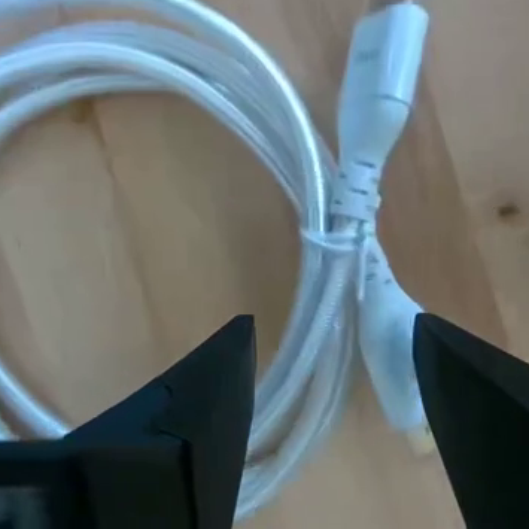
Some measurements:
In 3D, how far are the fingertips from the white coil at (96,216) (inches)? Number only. 3.3
